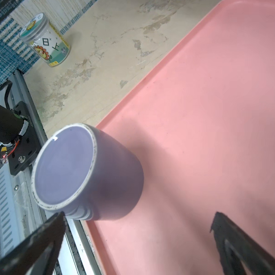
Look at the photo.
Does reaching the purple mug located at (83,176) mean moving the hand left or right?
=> Left.
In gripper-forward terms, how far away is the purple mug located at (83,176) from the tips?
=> About 38 mm.
